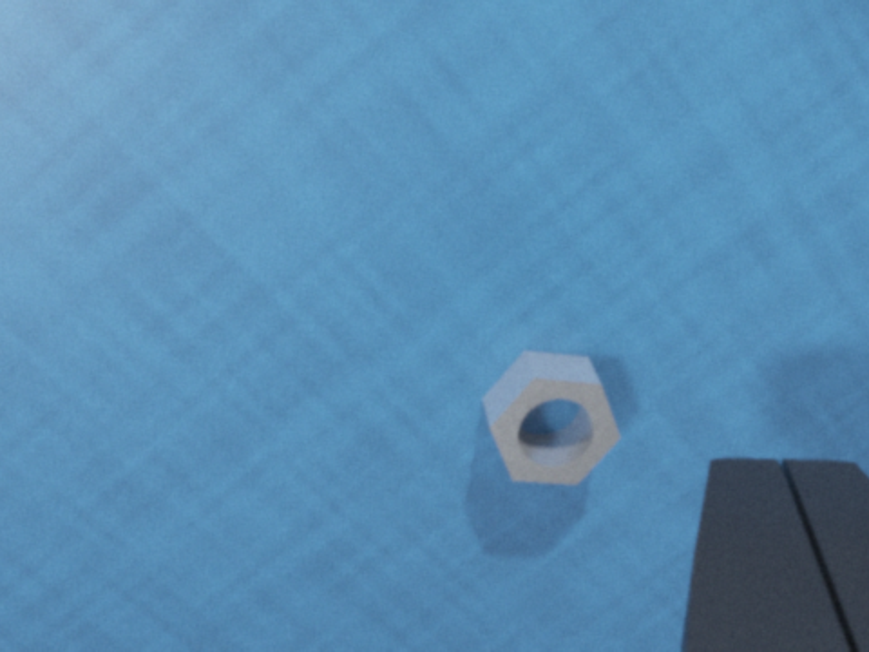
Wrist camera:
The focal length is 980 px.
I need to center on the nut. Shift left or right? Left.
I need to center on the point at (424, 348). Shift left or right? Left.
I need to center on the point at (833, 104). Shift left or right? Right.
I need to center on the point at (663, 268). Shift left or right? Left.
Determine if the end effector, advanced 4cm along its pointing direction, would still be short of the nut. True or false? False.
